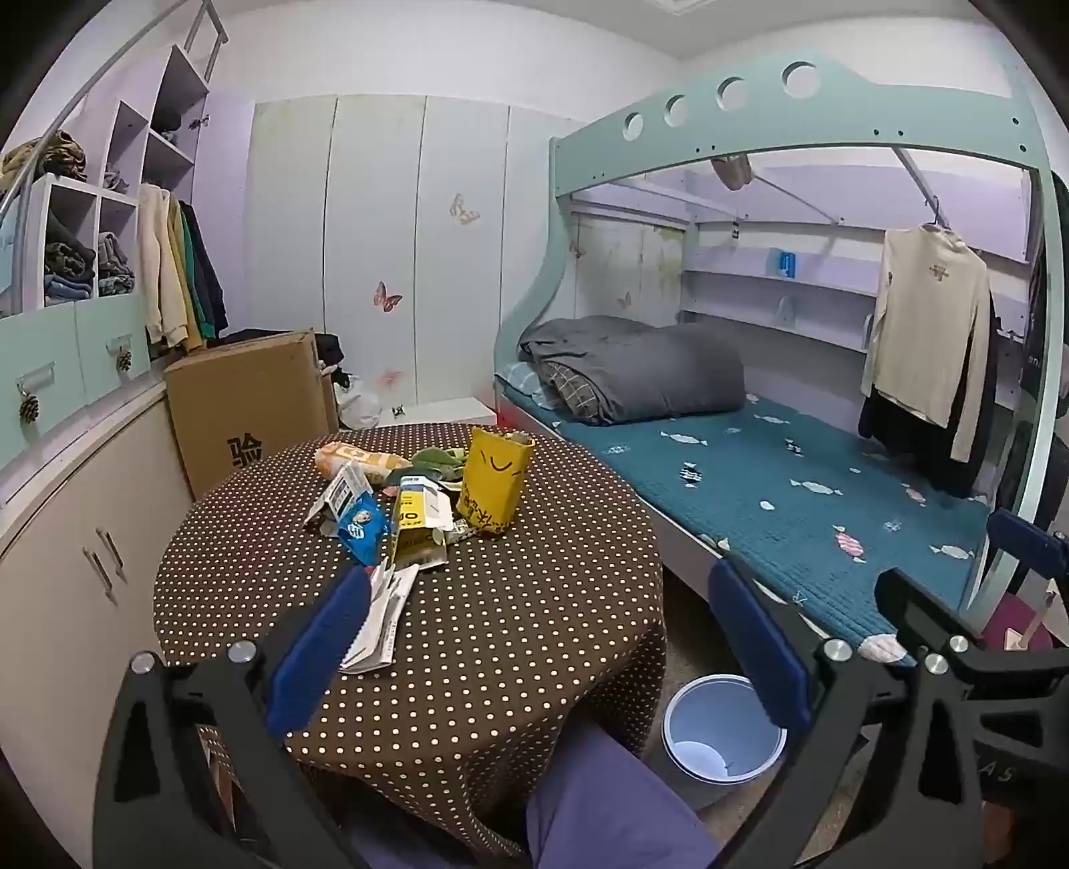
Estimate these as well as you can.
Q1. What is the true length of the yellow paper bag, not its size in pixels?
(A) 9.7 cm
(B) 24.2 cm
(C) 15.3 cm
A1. A

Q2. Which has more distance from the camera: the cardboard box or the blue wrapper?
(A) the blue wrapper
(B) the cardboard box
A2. B

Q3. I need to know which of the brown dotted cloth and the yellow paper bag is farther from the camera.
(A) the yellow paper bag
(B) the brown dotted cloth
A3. A

